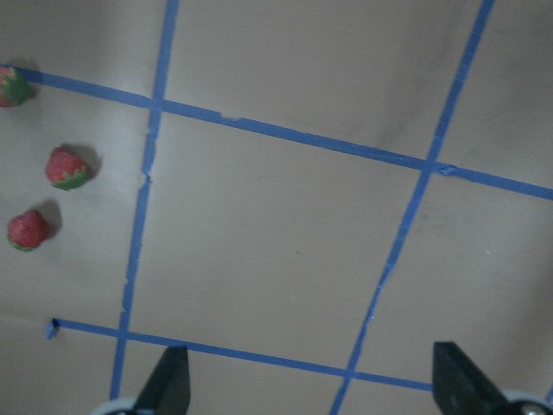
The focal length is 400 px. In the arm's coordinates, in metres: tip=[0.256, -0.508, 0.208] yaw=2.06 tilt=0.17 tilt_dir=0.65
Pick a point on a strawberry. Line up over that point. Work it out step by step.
Strawberry: pixel (28, 229)
Where the gripper would land: (286, 208)
Error right in the image: about -0.222 m
Error up in the image: about -0.005 m
Image right, in the arm's axes = (cos(yaw), sin(yaw)) = (cos(2.06), sin(2.06)) = (-0.470, 0.883)
Image up, in the arm's axes = (-sin(yaw), cos(yaw)) = (-0.883, -0.470)
Move = error right * image right + error up * image up = -0.222 * (-0.470, 0.883) + (-0.005) * (-0.883, -0.470) = (0.109, -0.194) m
Goal = tip + move = (0.256, -0.508) + (0.109, -0.194) = (0.365, -0.702) m
Length of the move = sqrt(0.109^2 + (-0.194)^2) = 0.223 m
Lined up before moving (within 0.02 m)? 0.223 >= 0.02, so no
